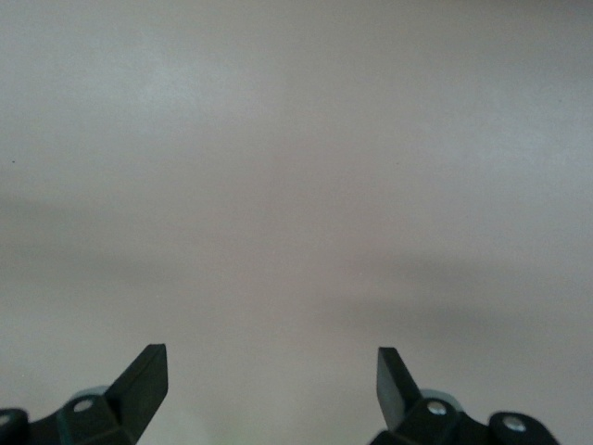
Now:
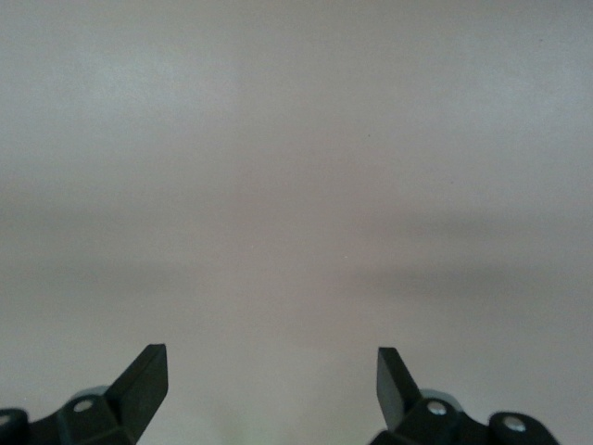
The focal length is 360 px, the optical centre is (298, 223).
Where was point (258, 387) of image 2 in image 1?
[258, 391]
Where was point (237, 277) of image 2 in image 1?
[254, 281]
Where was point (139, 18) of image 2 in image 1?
[203, 28]
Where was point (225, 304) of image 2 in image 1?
[238, 305]
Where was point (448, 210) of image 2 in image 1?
[461, 242]
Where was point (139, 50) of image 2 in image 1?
[197, 56]
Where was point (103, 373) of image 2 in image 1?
[105, 360]
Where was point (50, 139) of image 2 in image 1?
[97, 126]
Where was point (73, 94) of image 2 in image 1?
[128, 87]
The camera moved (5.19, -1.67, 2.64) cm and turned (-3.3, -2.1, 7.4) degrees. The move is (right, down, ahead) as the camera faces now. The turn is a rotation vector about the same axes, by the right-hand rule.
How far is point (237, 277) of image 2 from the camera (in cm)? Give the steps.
Match in image 1: (254, 281)
Lens distortion: small
With the camera's turn undone = (254, 281) rotated by (3.3, 2.1, -7.4) degrees = (274, 264)
Shift in x = 274 - 237 = 37 px
Pixels from centre = 274 - 298 = -24 px
Depth = (focal length * move right - pixels from centre * move ahead) / shift = (360 * 5.19 - (-24) * 2.64) / 37 = (1868.4 - (-63.36)) / 37 = 1931.76 / 37 = 52.2 cm
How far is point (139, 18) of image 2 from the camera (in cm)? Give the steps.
Match in image 1: (203, 28)
Lens distortion: small
With the camera's turn undone = (203, 28) rotated by (3.3, 2.1, -7.4) degrees = (188, 16)
Shift in x = 188 - 139 = 49 px
Pixels from centre = 188 - 298 = -110 px
Depth = (focal length * move right - pixels from centre * move ahead) / shift = (360 * 5.19 - (-110) * 2.64) / 49 = (1868.4 - (-290.4)) / 49 = 2158.8 / 49 = 44.1 cm
